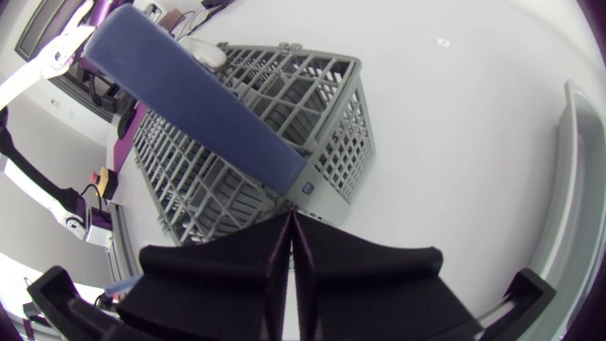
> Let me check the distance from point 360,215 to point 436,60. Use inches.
Roughly 8.6 in.
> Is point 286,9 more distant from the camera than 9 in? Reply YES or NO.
YES
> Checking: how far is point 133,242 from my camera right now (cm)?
Maybe 33.8 cm.
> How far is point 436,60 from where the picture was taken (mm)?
The camera is 211 mm from point 436,60.
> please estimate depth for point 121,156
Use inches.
Close to 21.2 in.
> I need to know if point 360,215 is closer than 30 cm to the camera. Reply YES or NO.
YES
